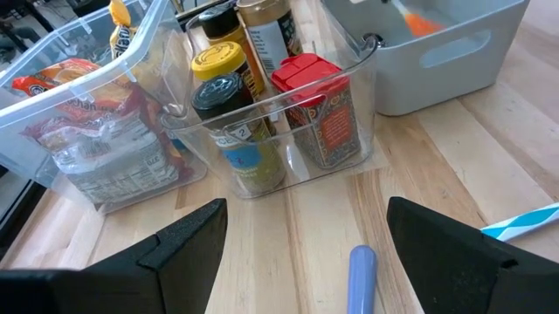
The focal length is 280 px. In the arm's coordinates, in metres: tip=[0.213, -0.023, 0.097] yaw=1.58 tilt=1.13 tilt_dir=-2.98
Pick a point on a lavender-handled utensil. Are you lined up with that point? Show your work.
Lavender-handled utensil: at (362, 278)
Spot straight below the gripper: (347, 297)
Offset right in the picture ≈ 0.011 m
Offset up in the picture ≈ 0.009 m
Picture right, in the arm's axes = (cos(yaw), sin(yaw)) = (cos(1.58), sin(1.58)) = (-0.009, 1.000)
Picture up, in the arm's axes = (-sin(yaw), cos(yaw)) = (-1.000, -0.009)
Move = offset right × picture right + offset up × picture up = 0.011 × (-0.009, 1.000) + 0.009 × (-1.000, -0.009) = (-0.009, 0.011) m
New position = tip + move = (0.213, -0.023) + (-0.009, 0.011) = (0.204, -0.012) m
Distance to move = √((-0.009)² + 0.011²) = 0.014 m
Lined up (within 0.02 m)? 0.014 < 0.02, so yes
